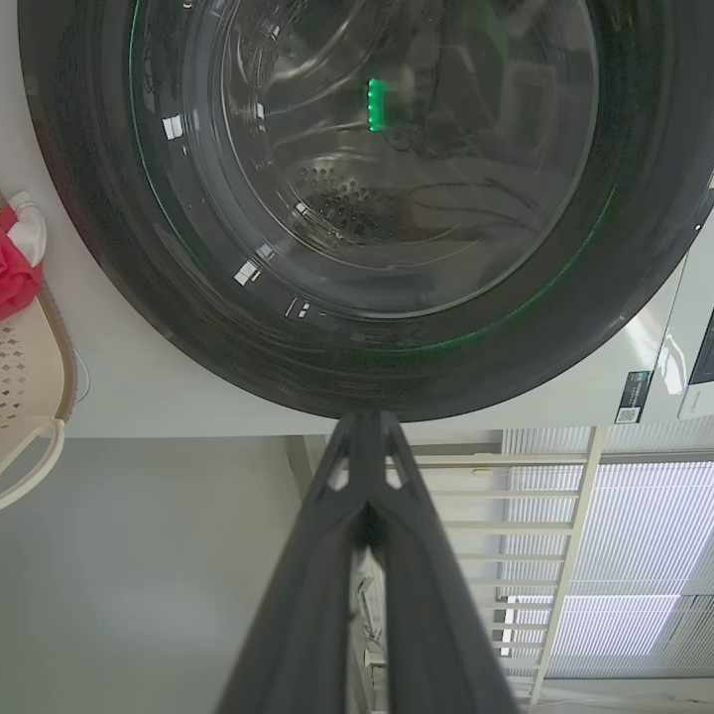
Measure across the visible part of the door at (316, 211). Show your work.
True span ≈ 46.2 cm
Edge pixels: (66, 211), (707, 211)
Apparent span = 707 - 66 = 641 px
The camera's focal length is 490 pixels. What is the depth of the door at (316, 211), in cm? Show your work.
Depth = focal length × true span / apparent span = 490 × 46.2 / 641 = 35.3 cm
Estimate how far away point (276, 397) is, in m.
0.445
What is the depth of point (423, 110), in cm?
38.2
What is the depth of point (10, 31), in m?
0.331
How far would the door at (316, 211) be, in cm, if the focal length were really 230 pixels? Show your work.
Depth = focal length × true span / apparent span = 230 × 46.2 / 641 = 16.6 cm
